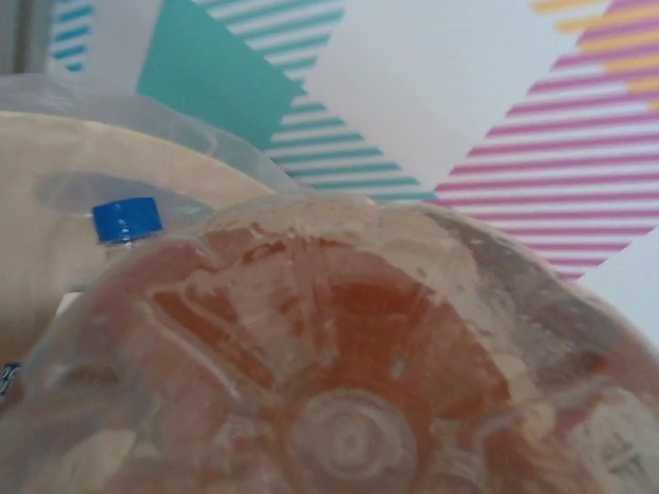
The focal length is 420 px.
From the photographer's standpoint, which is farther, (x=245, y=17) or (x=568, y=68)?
(x=245, y=17)

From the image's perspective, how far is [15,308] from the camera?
20.5 centimetres

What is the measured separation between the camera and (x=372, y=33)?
192 millimetres

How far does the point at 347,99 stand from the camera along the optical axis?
211 mm

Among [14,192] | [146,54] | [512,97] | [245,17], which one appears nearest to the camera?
[14,192]

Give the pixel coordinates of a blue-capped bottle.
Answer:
[128, 220]

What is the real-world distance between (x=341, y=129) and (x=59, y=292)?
0.17 m

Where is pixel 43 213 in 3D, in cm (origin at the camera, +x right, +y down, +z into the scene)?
(-12.4, -1.4, 17.7)

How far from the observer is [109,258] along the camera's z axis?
0.21 metres

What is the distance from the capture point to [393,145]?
21.4 cm

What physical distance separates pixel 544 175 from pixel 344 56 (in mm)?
111

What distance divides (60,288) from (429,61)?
214 millimetres

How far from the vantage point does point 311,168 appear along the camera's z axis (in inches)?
9.31

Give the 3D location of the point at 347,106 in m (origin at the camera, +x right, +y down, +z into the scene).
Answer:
(0.009, -0.072, 0.212)

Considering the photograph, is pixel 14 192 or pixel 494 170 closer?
pixel 14 192

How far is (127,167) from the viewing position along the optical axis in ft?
0.62

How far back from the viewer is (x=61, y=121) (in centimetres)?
16.5

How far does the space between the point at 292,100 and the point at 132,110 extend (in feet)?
0.36

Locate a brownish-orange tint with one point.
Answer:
[352,416]
